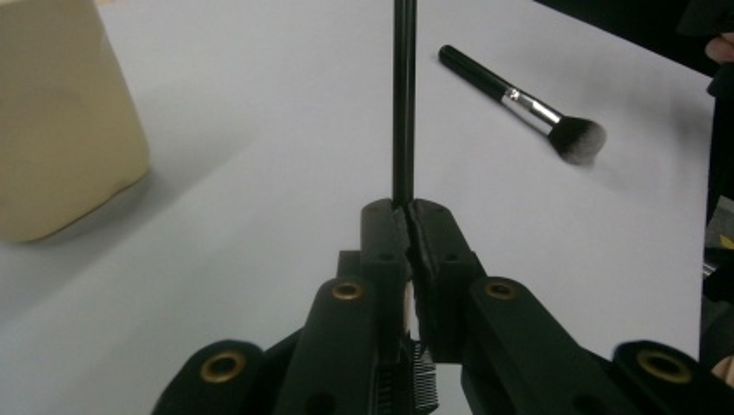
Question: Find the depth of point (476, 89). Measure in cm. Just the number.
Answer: 34.0

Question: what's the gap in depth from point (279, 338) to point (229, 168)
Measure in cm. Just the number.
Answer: 5.5

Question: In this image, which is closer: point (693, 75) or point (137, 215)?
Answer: point (137, 215)

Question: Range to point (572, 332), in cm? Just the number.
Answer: 21.0

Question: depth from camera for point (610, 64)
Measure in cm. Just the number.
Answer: 41.8

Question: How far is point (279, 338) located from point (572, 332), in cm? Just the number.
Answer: 16.0

